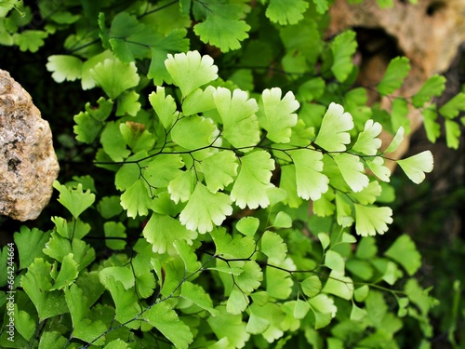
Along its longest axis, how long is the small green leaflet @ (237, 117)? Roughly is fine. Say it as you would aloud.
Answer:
Two centimetres
